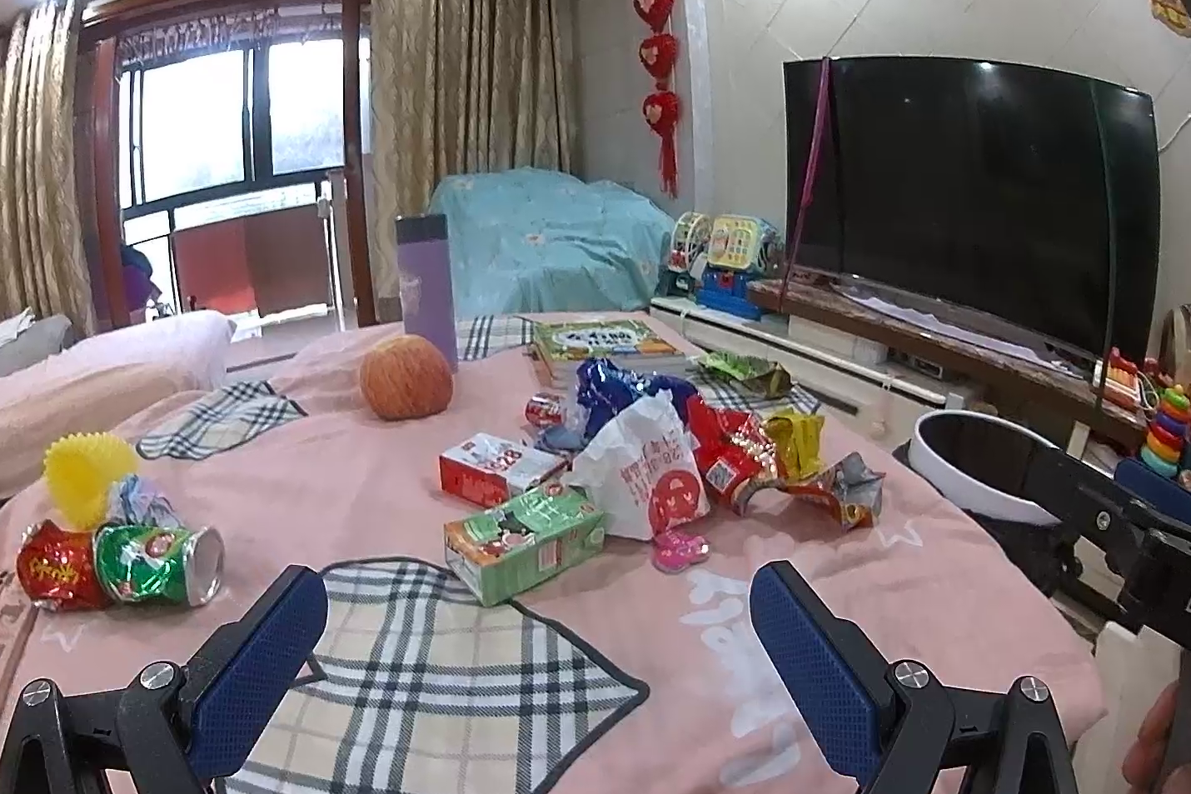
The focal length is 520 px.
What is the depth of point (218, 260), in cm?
316.0
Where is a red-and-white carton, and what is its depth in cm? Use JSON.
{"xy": [498, 468], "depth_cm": 35.9}
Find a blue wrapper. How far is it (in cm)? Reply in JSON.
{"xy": [615, 385], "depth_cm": 32.6}
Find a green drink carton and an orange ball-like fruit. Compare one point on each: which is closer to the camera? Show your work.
Green drink carton: at (527, 543), depth ~ 27.3 cm
Orange ball-like fruit: at (406, 378), depth ~ 48.4 cm
Compare the depths: 27.3 < 48.4
Closer: green drink carton
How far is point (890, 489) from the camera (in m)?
0.340
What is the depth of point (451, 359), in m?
0.619
